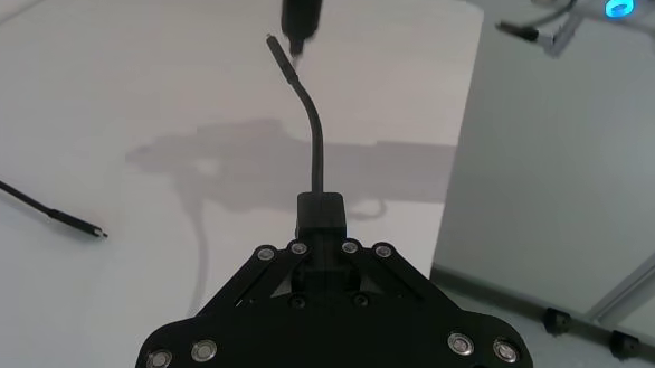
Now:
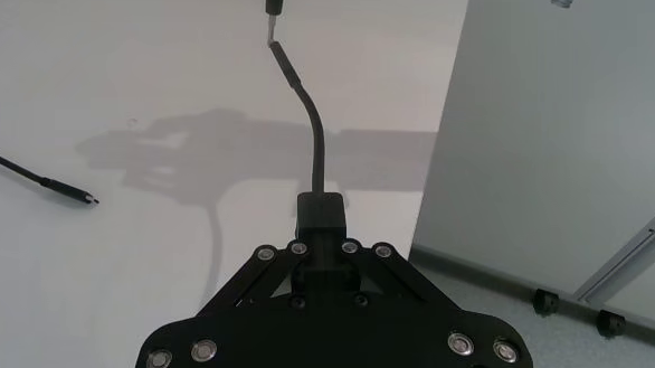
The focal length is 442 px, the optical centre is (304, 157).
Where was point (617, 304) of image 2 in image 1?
[631, 325]
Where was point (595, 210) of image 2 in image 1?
[608, 230]
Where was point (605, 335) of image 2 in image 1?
[618, 356]
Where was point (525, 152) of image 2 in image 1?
[537, 171]
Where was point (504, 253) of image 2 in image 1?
[514, 271]
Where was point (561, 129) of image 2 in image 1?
[574, 148]
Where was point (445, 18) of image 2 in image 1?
[457, 39]
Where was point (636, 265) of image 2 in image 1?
[651, 287]
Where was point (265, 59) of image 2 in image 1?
[275, 82]
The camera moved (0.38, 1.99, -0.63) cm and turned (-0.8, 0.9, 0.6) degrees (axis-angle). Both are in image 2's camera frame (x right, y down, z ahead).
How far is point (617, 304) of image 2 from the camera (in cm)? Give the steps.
Same point in image 1: (631, 325)
Lens distortion: small
Without the rotation = (631, 325) rotated by (0.8, -0.9, -0.6) degrees = (620, 313)
Disparity in y = 313 - 304 = 9 px, too small to triangulate
Depth: about 105.0 cm
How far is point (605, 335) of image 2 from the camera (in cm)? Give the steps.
Same point in image 1: (618, 356)
Lens distortion: small
Without the rotation = (618, 356) rotated by (0.8, -0.9, -0.6) degrees = (608, 343)
Disparity in y = 343 - 335 = 8 px, too small to triangulate
Depth: about 110.0 cm
